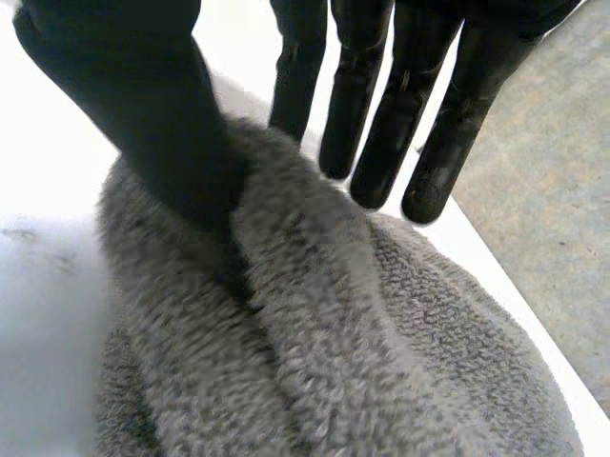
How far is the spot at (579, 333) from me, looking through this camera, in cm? Around 56.1 centimeters.
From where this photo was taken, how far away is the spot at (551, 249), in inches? Around 24.5 inches.
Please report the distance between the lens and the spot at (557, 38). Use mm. Around 728 millimeters.
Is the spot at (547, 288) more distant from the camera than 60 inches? No.
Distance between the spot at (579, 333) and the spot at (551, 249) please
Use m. Around 0.138 meters.
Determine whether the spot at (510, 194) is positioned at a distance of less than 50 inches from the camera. Yes.
